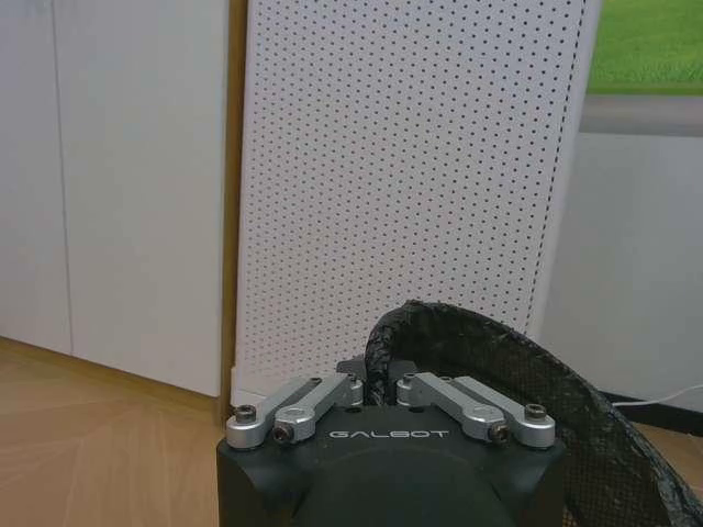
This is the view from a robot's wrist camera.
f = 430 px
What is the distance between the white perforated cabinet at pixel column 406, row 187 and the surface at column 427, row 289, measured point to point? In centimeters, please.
17.0 centimeters
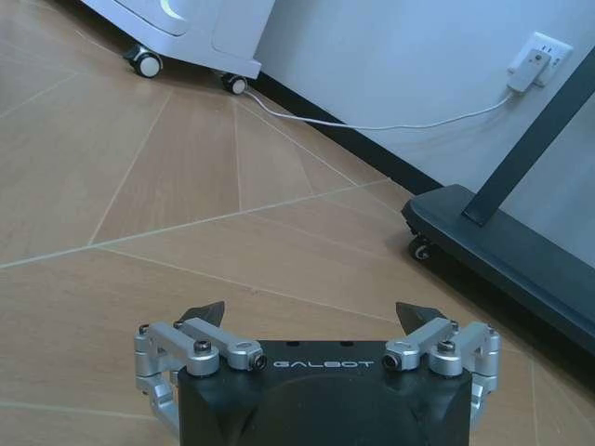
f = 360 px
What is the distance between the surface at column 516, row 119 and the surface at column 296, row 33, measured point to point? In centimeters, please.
65.1 centimeters
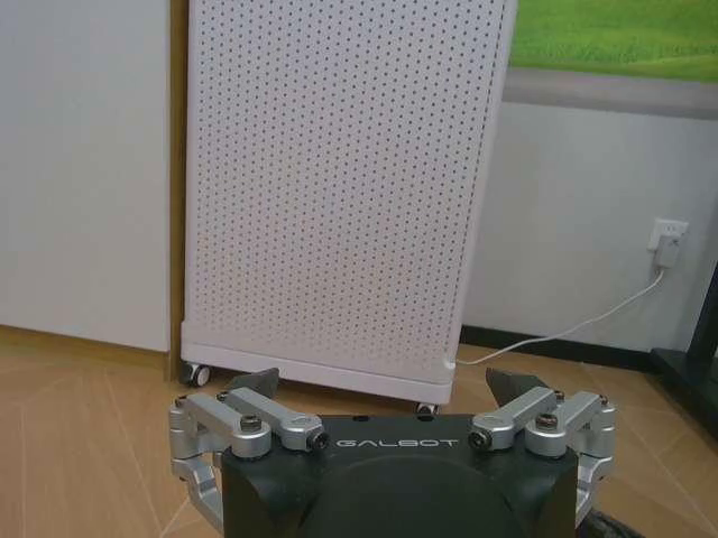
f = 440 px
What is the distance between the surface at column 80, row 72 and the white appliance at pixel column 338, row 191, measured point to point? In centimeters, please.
51.6 centimeters
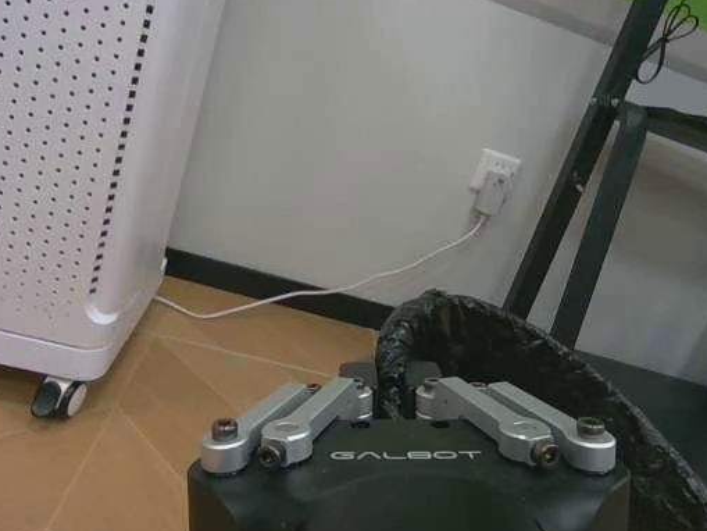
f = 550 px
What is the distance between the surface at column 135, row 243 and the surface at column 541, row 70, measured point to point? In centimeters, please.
81.6 centimeters
